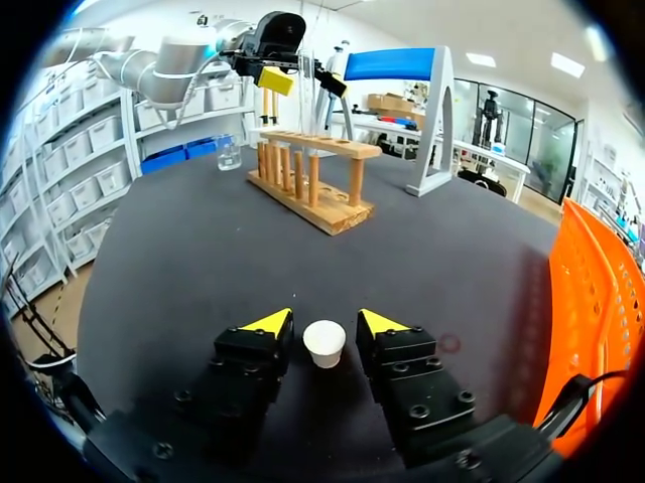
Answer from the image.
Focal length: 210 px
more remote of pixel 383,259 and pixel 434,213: pixel 434,213
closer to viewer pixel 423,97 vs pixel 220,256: pixel 220,256
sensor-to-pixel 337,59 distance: 0.344 m
